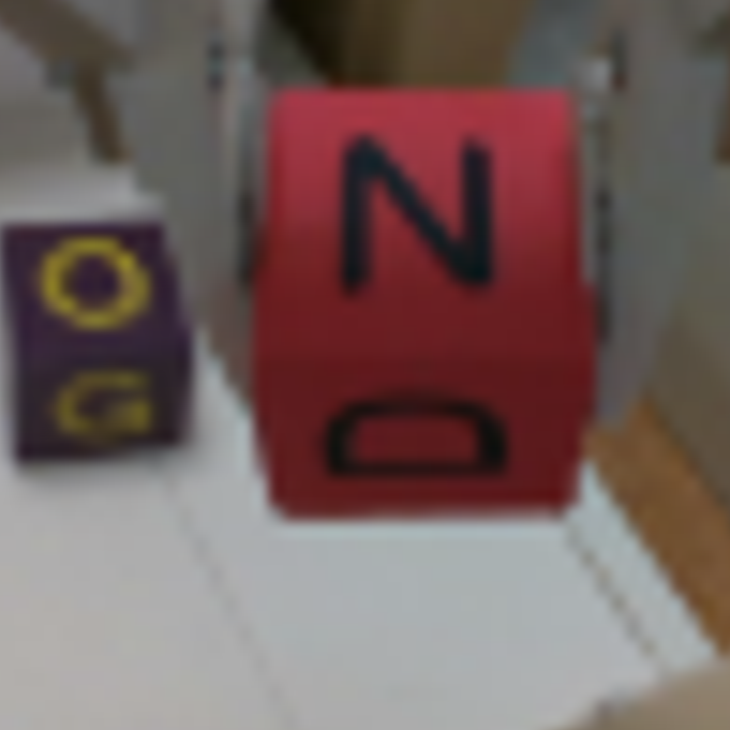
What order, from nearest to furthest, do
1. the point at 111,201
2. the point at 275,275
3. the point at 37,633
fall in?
the point at 275,275 < the point at 37,633 < the point at 111,201

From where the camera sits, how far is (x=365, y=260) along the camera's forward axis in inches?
6.63

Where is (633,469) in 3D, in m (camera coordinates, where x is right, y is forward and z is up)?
(0.090, 0.524, -0.035)

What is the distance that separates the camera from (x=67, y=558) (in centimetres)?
31.1

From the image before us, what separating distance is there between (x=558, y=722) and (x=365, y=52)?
19.2 cm

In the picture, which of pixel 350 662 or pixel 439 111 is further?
pixel 350 662

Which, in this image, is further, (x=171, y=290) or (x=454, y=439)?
(x=171, y=290)

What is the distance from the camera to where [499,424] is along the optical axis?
6.82 inches

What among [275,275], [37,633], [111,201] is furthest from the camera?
[111,201]

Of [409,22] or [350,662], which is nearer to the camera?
[350,662]

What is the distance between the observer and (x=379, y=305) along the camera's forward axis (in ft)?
0.547

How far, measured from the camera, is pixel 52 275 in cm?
30.5

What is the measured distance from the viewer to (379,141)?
0.174 meters

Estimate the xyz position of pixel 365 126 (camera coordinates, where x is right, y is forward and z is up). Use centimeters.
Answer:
(0.0, 17.5, 2.7)

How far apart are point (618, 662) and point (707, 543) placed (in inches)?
8.21

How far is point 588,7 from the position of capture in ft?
2.523

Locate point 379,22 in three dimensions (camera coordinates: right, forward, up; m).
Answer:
(0.004, 0.407, 0.090)

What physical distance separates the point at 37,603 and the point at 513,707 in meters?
0.093

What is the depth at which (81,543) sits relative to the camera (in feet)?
1.028

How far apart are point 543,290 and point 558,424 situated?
1.6 cm

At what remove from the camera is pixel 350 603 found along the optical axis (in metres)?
0.319

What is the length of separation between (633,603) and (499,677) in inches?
1.35

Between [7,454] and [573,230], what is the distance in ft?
0.595
